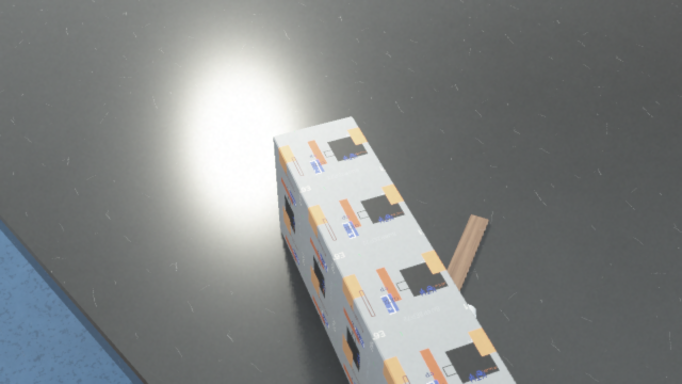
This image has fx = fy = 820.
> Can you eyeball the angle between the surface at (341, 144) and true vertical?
90 deg
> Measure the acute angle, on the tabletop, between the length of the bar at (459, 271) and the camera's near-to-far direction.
23 deg
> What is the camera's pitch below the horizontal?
45 deg
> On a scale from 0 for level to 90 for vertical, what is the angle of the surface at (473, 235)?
0 deg
